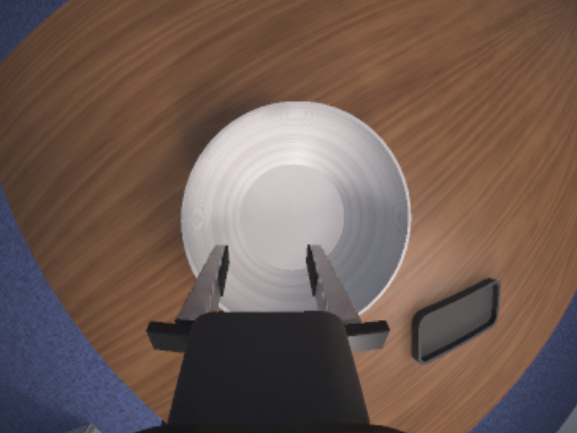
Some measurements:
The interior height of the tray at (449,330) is 9 mm.
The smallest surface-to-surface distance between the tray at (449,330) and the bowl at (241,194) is 84 mm.
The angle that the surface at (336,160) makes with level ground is 42°.
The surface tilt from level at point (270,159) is 39°.
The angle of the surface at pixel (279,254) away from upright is 90°.
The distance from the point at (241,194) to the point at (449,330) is 258 mm.
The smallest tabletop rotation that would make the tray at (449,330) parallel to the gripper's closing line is 10°.
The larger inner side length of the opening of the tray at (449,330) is 117 mm.
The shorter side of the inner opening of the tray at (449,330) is 53 mm.
